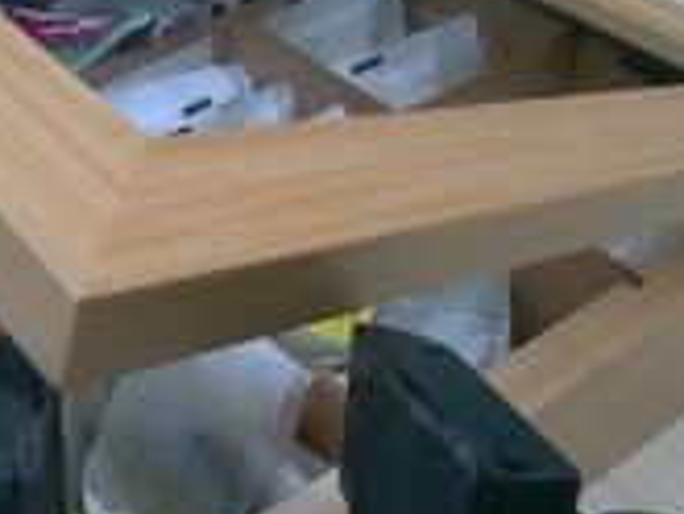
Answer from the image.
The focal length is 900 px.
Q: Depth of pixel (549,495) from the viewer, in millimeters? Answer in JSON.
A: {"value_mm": 74}
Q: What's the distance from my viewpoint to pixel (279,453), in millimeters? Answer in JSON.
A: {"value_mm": 176}
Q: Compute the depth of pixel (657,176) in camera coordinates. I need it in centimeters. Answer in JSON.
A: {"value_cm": 15.1}
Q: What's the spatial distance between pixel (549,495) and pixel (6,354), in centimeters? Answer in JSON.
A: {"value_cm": 5.1}
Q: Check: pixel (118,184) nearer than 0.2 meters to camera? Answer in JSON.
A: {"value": true}
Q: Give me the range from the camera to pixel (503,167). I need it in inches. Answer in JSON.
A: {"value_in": 5.1}
